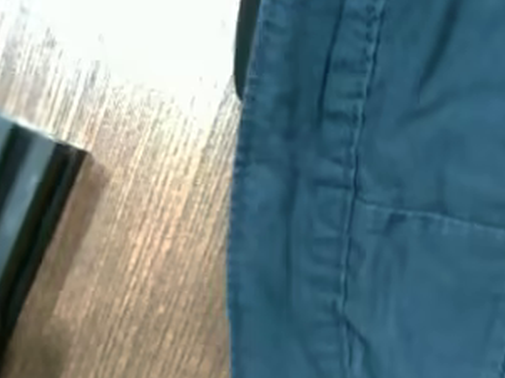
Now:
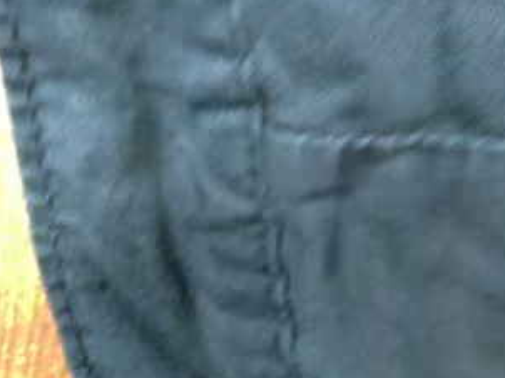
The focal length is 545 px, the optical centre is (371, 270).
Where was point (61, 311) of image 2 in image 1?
[229, 271]
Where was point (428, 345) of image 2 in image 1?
[411, 314]
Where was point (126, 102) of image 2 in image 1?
[287, 178]
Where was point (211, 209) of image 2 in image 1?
[314, 232]
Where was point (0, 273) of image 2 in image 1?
[178, 248]
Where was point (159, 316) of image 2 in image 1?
[277, 281]
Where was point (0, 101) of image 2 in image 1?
[198, 156]
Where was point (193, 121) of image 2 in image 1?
[314, 190]
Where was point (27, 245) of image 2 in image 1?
[197, 234]
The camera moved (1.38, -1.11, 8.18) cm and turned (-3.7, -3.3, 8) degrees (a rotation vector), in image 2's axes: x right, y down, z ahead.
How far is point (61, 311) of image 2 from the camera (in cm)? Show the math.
In image 1: (229, 271)
Lens distortion: small
With the camera's turn undone = (229, 271) rotated by (3.7, 3.3, -8) degrees = (261, 253)
Shift in x = 261 − 61 = 200 px
Pixels from centre = 261 − 371 = -110 px
Depth = (focal length × move right − pixels from centre × move ahead) ÷ shift = (545 × 1.38 − (-110) × 8.18) ÷ 200 = (752.1 − (-899.8)) ÷ 200 = 1651.9 ÷ 200 = 8.3 cm
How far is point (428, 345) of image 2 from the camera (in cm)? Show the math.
In image 1: (411, 314)
Lens distortion: small
With the camera's turn undone = (411, 314) rotated by (3.7, 3.3, -8) degrees = (446, 271)
Shift in y = 271 − 345 = -74 px
Pixels from centre = 271 − 270 = 1 px
Depth = (focal length × move down − pixels from centre × move ahead) ÷ shift = (545 × (-1.11) − 1 × 8.18) ÷ (-74) = (-604.95 − 8.18) ÷ (-74) = -613.13 ÷ (-74) = 8.3 cm
